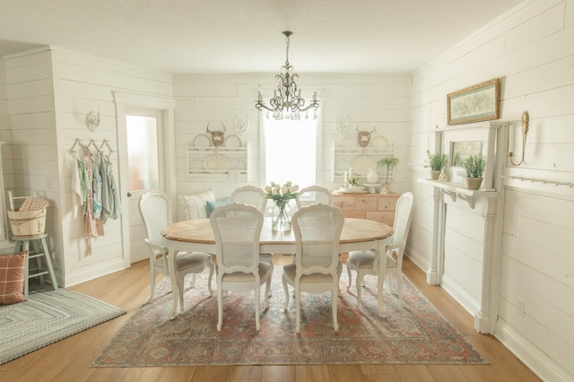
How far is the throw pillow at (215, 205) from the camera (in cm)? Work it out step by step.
Edges: (205, 206), (229, 202)
Real size ≈ 32.0 cm
Apparent size = √((229 − 205)² + (206 − 202)²) = 24 px
Focal length ≈ 380 px
Depth = focal length × real size ÷ apparent size = 380 × 32.0 ÷ 24 = 506.7 cm
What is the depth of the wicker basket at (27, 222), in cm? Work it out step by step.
Edges: (8, 222), (46, 222)
Real size ≈ 36.5 cm
Apparent size = 46 − 8 = 38 px
Depth = focal length × real size ÷ apparent size = 380 × 36.5 ÷ 38 = 365.0 cm
